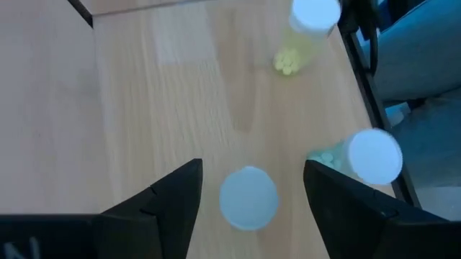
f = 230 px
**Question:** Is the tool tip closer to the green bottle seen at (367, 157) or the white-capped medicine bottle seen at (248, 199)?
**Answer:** white-capped medicine bottle

